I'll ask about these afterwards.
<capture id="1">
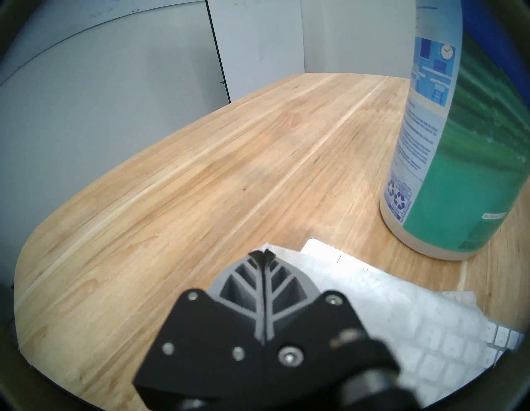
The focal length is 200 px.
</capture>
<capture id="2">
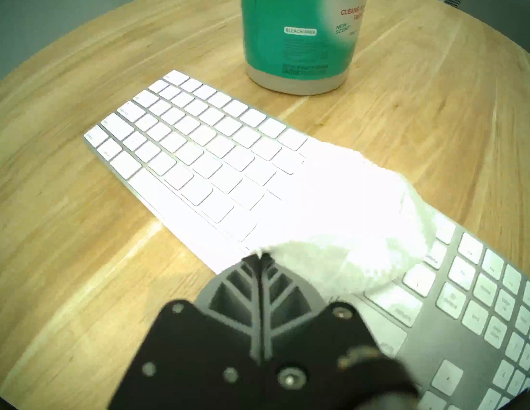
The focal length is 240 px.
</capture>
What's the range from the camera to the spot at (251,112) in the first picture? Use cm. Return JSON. {"answer_cm": 43.9}
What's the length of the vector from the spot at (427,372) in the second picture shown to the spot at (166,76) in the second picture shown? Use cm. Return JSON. {"answer_cm": 30.0}
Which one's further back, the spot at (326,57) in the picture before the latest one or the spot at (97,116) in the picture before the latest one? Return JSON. {"answer": "spot at (326,57) in the picture before the latest one"}
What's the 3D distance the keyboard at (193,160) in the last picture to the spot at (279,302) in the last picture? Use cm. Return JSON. {"answer_cm": 12.0}
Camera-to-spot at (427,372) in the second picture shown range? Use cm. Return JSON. {"answer_cm": 9.9}
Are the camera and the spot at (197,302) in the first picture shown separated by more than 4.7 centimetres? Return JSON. {"answer": true}
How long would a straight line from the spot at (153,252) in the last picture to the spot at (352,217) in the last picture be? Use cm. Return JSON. {"answer_cm": 11.8}
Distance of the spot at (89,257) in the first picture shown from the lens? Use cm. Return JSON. {"answer_cm": 20.1}
